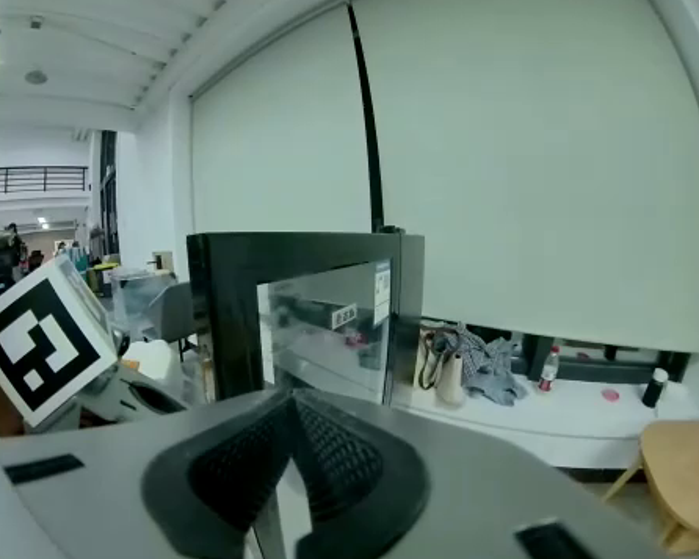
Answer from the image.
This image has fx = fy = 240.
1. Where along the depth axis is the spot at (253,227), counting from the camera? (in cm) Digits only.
152.8
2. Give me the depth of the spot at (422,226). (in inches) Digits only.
43.7
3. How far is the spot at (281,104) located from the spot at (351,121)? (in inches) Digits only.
21.7
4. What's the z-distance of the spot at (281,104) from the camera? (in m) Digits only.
1.260
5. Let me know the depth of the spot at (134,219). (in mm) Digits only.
2166
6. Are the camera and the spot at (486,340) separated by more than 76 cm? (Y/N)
Y
